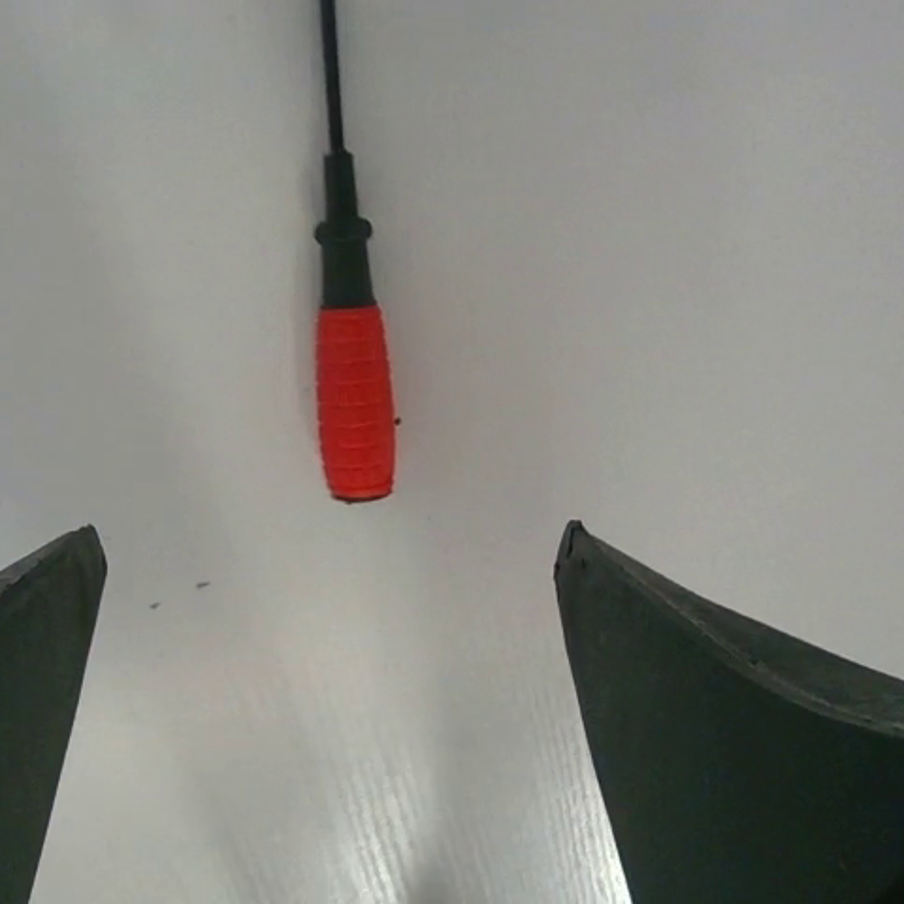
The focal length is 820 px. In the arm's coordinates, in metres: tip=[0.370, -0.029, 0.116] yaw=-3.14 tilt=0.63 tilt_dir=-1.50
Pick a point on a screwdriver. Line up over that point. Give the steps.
Screwdriver: pixel (355, 358)
Where the gripper would land: (342, 433)
Offset right in the image ≈ 0.003 m
Offset up in the image ≈ 0.020 m
Image right, in the arm's axes = (cos(yaw), sin(yaw)) = (cos(-3.14), sin(-3.14)) = (-1.000, -0.002)
Image up, in the arm's axes = (-sin(yaw), cos(yaw)) = (0.002, -1.000)
Move = offset right × image right + offset up × image up = 0.003 × (-1.000, -0.002) + 0.020 × (0.002, -1.000) = (-0.003, -0.020) m
Goal = tip + move = (0.370, -0.029) + (-0.003, -0.020) = (0.367, -0.049) m
Distance to move = √((-0.003)² + (-0.020)²) = 0.02022 m
Already lined up (within 0.02 m)? 0.02022 ≥ 0.02, so no
